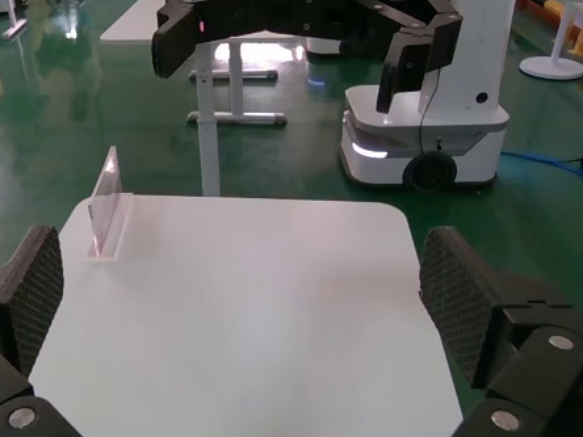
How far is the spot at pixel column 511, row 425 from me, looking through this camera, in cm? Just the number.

8.9

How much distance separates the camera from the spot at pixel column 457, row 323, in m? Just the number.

0.145

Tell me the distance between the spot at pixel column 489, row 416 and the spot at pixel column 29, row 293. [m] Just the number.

0.097

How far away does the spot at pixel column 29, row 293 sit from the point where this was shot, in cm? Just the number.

12.6

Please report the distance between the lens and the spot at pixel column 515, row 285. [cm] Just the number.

13.5

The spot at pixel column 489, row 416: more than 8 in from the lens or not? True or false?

false

